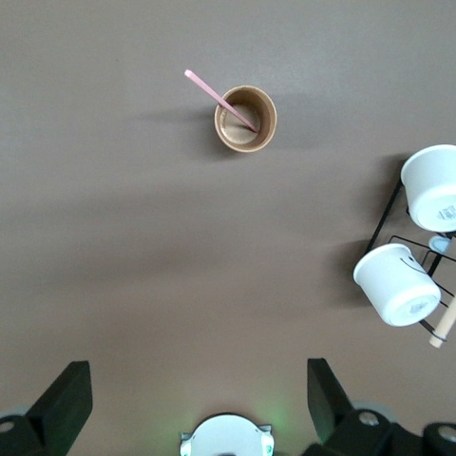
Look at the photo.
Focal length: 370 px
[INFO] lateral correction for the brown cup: 0.06 meters right
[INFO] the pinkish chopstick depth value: 0.43 meters
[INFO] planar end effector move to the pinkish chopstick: 0.00 meters right, 0.19 meters up
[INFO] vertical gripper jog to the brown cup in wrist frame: 0.20 meters up
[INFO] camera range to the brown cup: 0.53 meters
